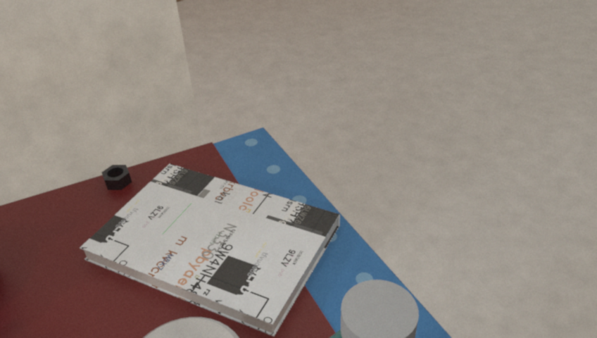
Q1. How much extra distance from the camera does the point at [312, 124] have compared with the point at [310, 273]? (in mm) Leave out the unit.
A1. 1814

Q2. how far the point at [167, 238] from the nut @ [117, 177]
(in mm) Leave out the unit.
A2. 116

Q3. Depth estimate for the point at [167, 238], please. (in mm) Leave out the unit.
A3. 476

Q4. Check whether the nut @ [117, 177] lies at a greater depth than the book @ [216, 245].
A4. Yep

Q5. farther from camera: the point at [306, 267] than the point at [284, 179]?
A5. Nope

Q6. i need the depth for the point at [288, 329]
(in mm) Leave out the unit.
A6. 415

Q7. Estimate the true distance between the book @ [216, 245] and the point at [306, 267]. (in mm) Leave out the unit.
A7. 83

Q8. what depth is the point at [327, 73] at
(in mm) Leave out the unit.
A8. 2621

